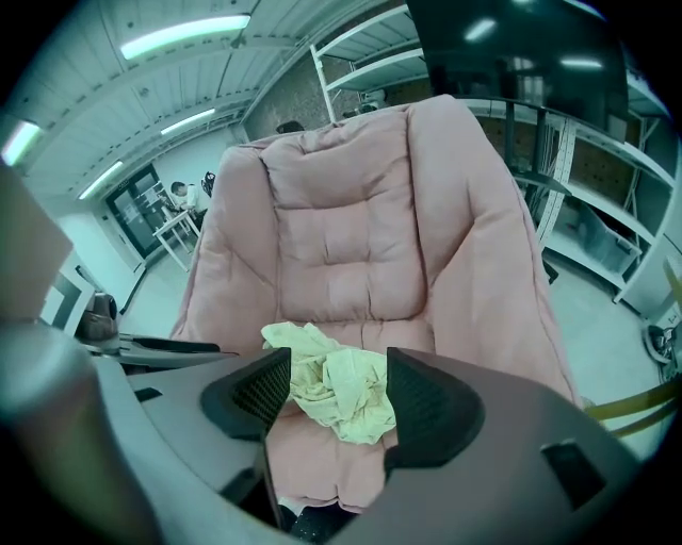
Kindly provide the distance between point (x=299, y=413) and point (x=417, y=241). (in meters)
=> 0.436 meters
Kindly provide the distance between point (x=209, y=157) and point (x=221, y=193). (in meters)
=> 5.881 meters
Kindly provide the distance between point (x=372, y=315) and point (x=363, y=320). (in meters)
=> 0.028 meters
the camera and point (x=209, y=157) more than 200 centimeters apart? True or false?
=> True
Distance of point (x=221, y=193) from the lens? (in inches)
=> 12.9 inches
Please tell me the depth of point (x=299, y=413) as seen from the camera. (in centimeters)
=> 25.5 centimeters
